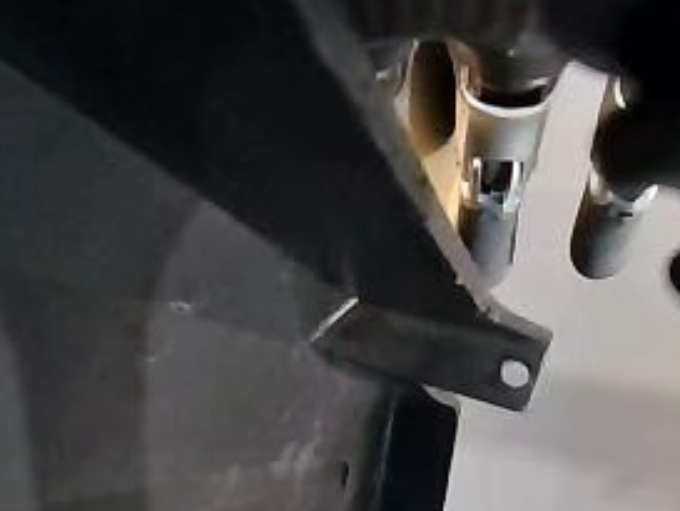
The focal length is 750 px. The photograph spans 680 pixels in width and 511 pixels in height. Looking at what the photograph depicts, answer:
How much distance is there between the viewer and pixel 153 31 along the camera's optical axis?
8.3 cm

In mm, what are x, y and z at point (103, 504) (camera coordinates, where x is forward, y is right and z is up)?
(113, -36, -38)

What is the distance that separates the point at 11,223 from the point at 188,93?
0.026m

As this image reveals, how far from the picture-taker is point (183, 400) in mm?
130

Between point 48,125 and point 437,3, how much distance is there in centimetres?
4.9

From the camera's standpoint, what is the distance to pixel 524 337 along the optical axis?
0.455 ft

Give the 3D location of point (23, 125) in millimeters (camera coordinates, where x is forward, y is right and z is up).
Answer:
(96, -36, 14)

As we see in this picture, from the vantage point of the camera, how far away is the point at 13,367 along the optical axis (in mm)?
95

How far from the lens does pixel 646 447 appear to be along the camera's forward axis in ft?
1.995

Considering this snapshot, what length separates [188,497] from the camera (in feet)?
0.439

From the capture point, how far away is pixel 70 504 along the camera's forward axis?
10.7 cm

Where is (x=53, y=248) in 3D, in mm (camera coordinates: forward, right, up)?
(100, -36, 0)

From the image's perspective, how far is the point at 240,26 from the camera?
0.254 ft

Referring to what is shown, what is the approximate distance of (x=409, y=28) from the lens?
0.289ft
